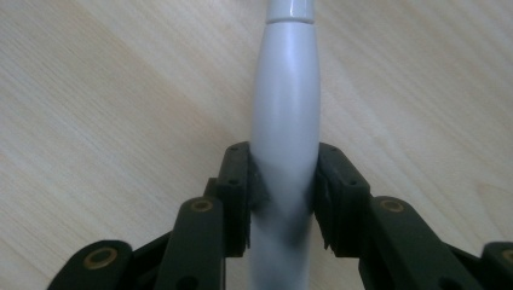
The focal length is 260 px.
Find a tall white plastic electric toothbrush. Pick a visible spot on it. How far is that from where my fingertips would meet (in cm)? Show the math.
Where the fingertips would meet: at (276, 160), depth: about 11.2 cm
Tall white plastic electric toothbrush: at (283, 143), depth: about 8.5 cm
Ahead = object depth - fingertip depth = 8.5 - 11.2 = -2.7 cm
Right of the fingertips: about 0.0 cm
Down from the fingertips: about -0.7 cm
Straight-line distance = sqrt(ahead^2 + right^2 + down^2) = sqrt((-2.7)^2 + 0.0^2 + (-0.7)^2) = 2.8 cm
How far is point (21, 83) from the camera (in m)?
0.131
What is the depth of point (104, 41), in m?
0.129
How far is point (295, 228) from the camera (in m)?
0.091
